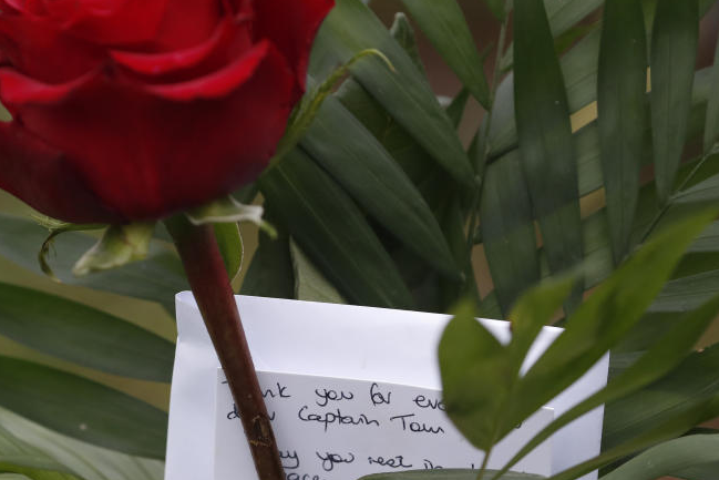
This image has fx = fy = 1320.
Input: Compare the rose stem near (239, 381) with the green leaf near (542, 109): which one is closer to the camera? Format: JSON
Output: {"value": "rose stem"}
